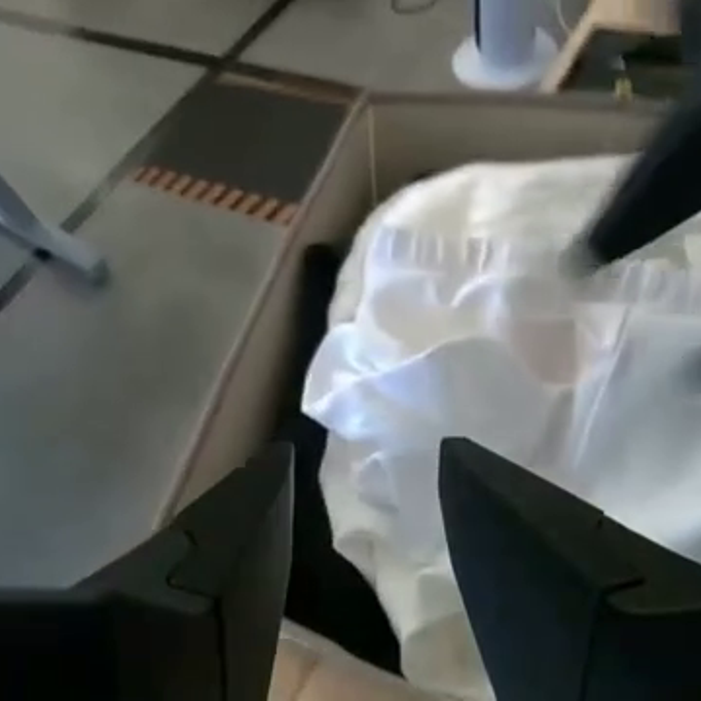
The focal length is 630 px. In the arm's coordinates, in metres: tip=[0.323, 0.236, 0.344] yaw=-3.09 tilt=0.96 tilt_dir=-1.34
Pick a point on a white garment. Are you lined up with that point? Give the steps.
White garment: at (505, 357)
Spot straight below the gripper: (443, 625)
Gap right in the picture ≈ 0.036 m
Gap up in the picture ≈ 0.091 m
Picture right, in the arm's axes = (cos(yaw), sin(yaw)) = (cos(-3.09), sin(-3.09)) = (-0.999, -0.052)
Picture up, in the arm's axes = (-sin(yaw), cos(yaw)) = (0.052, -0.999)
Move = gap right × picture right + gap up × picture up = 0.036 × (-0.999, -0.052) + 0.091 × (0.052, -0.999) = (-0.031, -0.093) m
Goal = tip + move = (0.323, 0.236) + (-0.031, -0.093) = (0.292, 0.143) m
Length of the move = √((-0.031)² + (-0.093)²) = 0.098 m
Lined up (within 0.02 m)? 0.098 ≥ 0.02, so no
